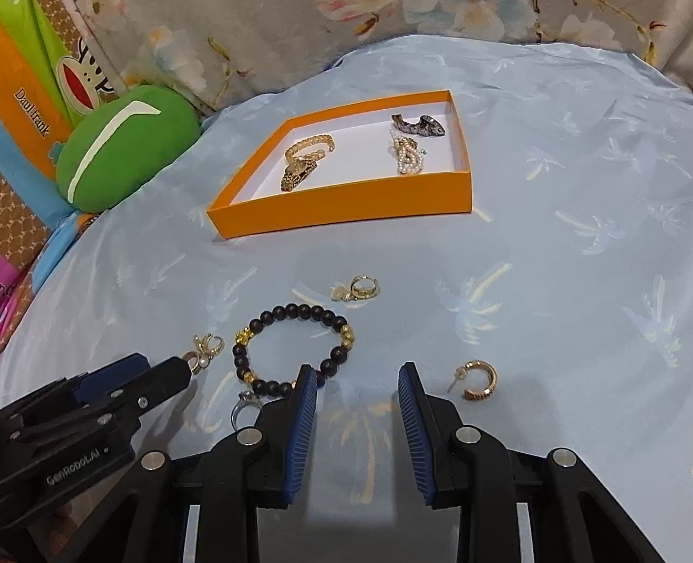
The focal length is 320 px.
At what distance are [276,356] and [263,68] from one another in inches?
23.48

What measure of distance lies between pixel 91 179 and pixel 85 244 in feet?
0.532

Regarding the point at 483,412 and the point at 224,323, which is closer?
the point at 483,412

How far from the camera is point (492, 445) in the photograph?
69mm

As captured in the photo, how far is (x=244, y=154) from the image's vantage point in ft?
1.347

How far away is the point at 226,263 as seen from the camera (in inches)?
9.56

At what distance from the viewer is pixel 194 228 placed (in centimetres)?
30.8

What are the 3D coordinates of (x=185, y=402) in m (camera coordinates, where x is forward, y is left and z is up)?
(0.163, 0.094, -0.069)

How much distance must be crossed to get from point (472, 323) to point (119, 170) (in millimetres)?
679

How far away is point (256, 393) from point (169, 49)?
2.306 feet

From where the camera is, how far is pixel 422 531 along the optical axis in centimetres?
9.2

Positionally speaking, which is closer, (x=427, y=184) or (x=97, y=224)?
(x=427, y=184)

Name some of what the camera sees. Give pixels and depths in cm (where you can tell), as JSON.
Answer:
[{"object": "dark bead bracelet", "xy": [292, 349]}, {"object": "green cushion", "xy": [127, 147], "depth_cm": 51.2}, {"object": "silver ring", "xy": [245, 407]}, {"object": "orange box", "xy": [345, 207], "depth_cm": 22.1}, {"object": "gold watch", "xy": [303, 163], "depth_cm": 29.9}]

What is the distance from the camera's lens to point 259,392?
0.498 feet

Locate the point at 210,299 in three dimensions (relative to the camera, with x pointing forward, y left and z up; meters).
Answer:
(0.219, 0.097, -0.012)

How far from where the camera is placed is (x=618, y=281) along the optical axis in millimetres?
132

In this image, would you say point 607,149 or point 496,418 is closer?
point 496,418

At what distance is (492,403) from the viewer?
11.9cm
